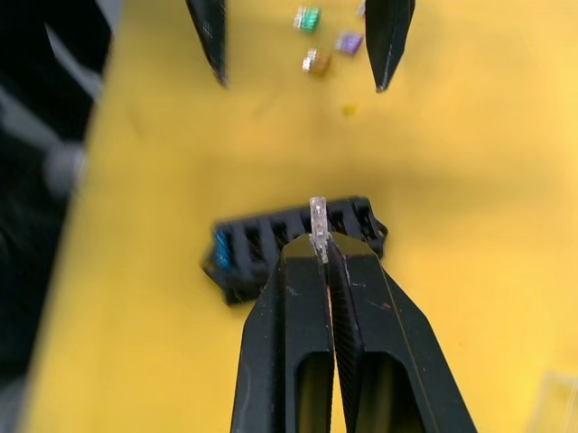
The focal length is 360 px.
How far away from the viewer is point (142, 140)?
247mm

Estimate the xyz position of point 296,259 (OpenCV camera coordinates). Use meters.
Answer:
(0.002, 0.010, 0.077)

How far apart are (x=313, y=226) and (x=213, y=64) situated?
0.090 meters

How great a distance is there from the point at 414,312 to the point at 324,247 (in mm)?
31

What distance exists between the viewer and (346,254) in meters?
0.079

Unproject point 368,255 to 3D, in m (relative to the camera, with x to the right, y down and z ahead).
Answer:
(0.018, 0.009, 0.078)

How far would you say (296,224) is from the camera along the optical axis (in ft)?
0.640

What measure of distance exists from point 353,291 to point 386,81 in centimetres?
12.0

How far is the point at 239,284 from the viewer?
183 mm

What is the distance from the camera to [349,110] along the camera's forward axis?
0.256m

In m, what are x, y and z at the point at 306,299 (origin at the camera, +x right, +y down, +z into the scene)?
(0.004, 0.016, 0.067)

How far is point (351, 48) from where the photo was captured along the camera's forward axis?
0.893 ft

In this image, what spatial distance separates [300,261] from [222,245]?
11.7 cm

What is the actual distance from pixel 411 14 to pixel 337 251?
129 mm

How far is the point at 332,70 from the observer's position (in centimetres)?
26.8

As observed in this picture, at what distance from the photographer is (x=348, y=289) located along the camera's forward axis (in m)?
0.071

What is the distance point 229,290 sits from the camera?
188 millimetres

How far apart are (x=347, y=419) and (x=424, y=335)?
0.024m
